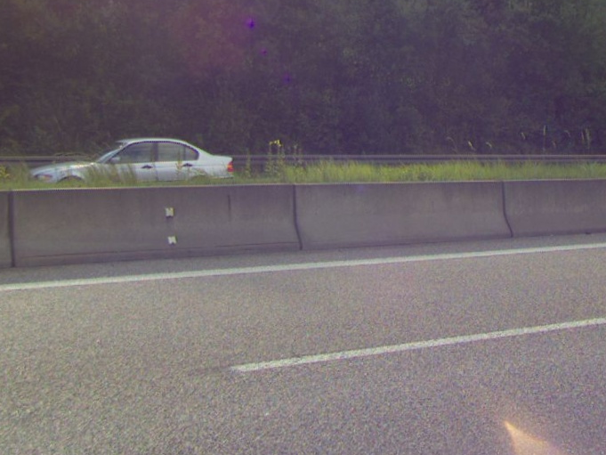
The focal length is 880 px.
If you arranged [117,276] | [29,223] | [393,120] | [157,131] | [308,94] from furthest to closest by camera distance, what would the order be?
[393,120]
[308,94]
[157,131]
[29,223]
[117,276]

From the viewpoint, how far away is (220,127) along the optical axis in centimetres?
3346

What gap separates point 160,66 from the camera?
3254 cm

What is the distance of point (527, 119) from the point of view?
4080 cm

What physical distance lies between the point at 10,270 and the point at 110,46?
24469 mm

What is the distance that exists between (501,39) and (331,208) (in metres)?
32.0

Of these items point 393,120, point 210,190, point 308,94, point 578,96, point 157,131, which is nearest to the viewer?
point 210,190

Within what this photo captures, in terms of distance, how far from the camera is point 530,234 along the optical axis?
41.2ft

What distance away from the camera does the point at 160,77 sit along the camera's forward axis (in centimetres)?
3448

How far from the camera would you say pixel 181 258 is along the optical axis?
9.92 m

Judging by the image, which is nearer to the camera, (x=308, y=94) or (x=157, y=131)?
(x=157, y=131)

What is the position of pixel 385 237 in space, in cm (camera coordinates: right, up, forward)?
(112, -11, 1186)

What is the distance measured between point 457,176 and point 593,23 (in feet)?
103

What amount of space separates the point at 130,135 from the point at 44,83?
3.61 m

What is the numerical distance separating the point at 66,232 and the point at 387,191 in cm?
441

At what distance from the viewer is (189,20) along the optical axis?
36362 millimetres

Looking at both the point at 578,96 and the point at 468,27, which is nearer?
the point at 468,27

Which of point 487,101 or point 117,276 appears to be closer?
point 117,276

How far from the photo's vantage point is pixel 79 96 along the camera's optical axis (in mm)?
31428

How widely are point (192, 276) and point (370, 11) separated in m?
30.5

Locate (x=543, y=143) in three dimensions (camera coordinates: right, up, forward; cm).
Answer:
(1154, 386, 4162)

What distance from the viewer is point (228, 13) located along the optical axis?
3914cm

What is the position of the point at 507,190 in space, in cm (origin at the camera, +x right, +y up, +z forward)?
(308, 53, 1310)
